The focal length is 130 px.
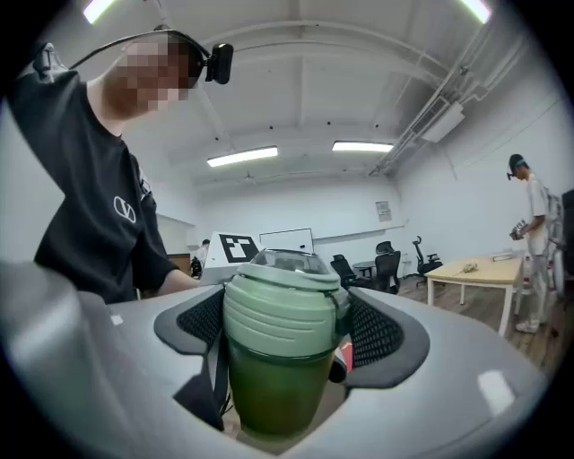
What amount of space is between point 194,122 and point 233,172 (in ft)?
5.02

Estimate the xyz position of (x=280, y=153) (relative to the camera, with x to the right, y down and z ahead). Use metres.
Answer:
(-0.131, -1.555, 2.812)

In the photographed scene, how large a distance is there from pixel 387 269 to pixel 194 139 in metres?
4.12

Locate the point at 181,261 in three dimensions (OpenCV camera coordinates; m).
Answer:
(-2.825, 1.027, 3.047)

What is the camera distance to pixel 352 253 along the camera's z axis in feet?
10.31

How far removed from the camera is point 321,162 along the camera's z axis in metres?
3.16

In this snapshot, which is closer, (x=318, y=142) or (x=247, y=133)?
(x=247, y=133)

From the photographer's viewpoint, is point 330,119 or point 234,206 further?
point 234,206

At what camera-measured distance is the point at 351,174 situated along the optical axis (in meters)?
3.48

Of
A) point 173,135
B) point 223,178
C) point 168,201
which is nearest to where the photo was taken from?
point 173,135

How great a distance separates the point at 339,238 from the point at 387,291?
68.69 inches

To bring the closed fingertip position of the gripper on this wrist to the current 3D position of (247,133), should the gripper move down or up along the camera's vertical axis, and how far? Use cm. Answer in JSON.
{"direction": "up", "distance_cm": 176.4}

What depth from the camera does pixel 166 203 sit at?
7.668 ft

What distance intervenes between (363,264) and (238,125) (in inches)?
153.89

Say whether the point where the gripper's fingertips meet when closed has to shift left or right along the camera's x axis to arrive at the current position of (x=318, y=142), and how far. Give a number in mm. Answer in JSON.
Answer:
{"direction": "right", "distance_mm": 700}

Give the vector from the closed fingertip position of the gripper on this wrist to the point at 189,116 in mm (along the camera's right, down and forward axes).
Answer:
(-1644, -1878, 1541)

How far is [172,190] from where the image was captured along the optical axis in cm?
250.7

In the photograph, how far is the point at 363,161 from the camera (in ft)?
10.33

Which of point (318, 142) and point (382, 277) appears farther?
point (318, 142)

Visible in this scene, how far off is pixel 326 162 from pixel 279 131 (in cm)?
148.7

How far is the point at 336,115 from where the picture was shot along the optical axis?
1970 mm

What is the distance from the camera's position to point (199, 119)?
5.761 feet

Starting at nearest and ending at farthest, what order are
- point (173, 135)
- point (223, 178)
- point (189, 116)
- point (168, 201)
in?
1. point (189, 116)
2. point (173, 135)
3. point (168, 201)
4. point (223, 178)

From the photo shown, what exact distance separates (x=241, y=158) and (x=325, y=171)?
2.12 m

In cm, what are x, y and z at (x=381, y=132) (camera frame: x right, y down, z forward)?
(206.1, -197.2, 222.0)

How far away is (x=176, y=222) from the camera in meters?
2.94

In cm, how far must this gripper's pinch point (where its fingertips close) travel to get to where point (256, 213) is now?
339.3
